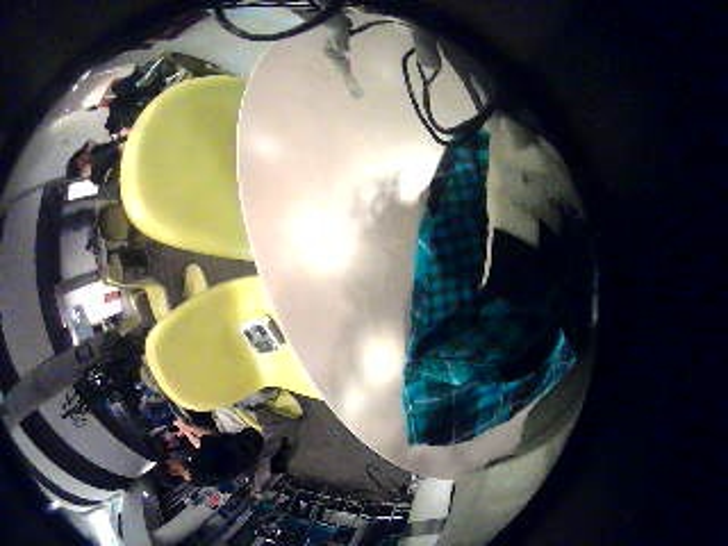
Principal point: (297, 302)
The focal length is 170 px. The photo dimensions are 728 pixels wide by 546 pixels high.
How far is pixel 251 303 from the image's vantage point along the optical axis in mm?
643

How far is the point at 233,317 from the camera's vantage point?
0.658m

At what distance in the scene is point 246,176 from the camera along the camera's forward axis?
0.136 m

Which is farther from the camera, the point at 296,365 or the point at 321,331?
the point at 296,365

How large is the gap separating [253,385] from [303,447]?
1686mm

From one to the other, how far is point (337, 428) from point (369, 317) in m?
1.664

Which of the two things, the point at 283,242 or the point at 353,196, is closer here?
the point at 353,196

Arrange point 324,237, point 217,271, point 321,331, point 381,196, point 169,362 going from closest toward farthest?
point 381,196
point 324,237
point 321,331
point 169,362
point 217,271

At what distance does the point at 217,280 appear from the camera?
4.813 ft

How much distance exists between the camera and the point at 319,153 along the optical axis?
0.337 ft

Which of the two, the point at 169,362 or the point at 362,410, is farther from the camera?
the point at 169,362

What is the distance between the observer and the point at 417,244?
0.310ft

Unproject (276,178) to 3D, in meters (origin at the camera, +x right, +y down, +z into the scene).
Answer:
(-0.017, -0.106, 0.125)

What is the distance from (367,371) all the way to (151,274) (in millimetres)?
3346

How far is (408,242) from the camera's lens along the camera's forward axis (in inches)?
3.83

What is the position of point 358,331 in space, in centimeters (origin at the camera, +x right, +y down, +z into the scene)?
(5.1, 2.3, 13.5)

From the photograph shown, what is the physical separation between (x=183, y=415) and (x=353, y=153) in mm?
1572

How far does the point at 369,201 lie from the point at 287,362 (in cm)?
63.2

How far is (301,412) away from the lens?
1.406 meters

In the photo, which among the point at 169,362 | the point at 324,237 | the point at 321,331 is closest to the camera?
the point at 324,237

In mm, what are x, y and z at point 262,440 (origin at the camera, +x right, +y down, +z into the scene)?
(-240, 990, 1003)

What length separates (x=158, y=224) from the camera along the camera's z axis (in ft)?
0.667

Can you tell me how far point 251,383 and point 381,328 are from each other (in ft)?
2.325
